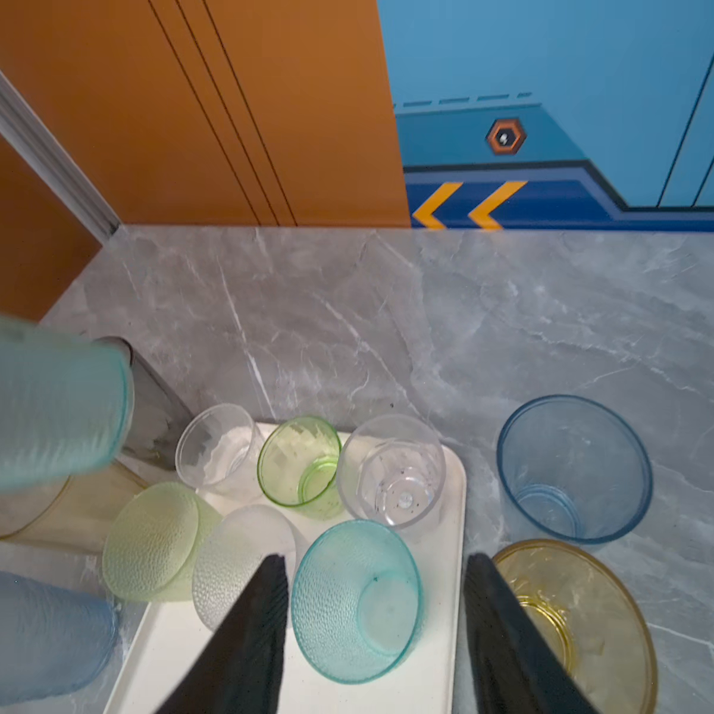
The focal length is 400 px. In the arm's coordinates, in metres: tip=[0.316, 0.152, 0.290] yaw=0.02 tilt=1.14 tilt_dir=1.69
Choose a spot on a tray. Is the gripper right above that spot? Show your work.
Tray: pixel (416, 685)
Spot straight below the gripper: (452, 644)
Gap right in the image: about -0.029 m
Gap up in the image: about -0.022 m
Image right, in the arm's axes = (cos(yaw), sin(yaw)) = (cos(0.02), sin(0.02)) = (1.000, 0.020)
Image up, in the arm's axes = (-sin(yaw), cos(yaw)) = (-0.020, 1.000)
Move = gap right * image right + gap up * image up = -0.029 * (1.000, 0.020) + (-0.022) * (-0.020, 1.000) = (-0.029, -0.023) m
Target = tip + move = (0.316, 0.152) + (-0.029, -0.023) = (0.287, 0.129) m
Length of the move = sqrt((-0.029)^2 + (-0.023)^2) = 0.037 m
Lined up (within 0.02 m)? 0.037 >= 0.02, so no
